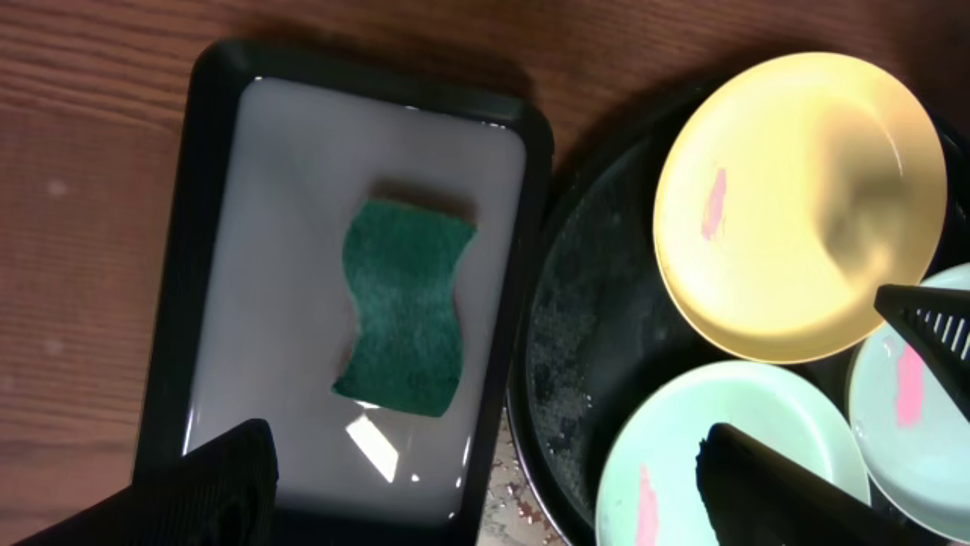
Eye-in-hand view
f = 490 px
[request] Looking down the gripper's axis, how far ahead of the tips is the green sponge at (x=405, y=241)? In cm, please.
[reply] 17.7 cm
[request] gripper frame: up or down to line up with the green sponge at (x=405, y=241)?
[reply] down
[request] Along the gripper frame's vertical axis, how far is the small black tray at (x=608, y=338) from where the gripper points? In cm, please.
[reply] 10.4 cm down
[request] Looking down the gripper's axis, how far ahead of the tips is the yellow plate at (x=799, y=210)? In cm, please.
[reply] 23.0 cm
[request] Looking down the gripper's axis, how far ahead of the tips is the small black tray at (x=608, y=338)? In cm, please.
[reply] 19.4 cm
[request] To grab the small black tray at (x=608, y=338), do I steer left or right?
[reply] right
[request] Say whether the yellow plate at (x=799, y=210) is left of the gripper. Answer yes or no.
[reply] no
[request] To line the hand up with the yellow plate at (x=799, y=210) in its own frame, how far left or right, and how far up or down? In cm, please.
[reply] 20.0 cm right, 3.0 cm down
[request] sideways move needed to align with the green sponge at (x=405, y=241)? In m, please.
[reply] 0.045 m left
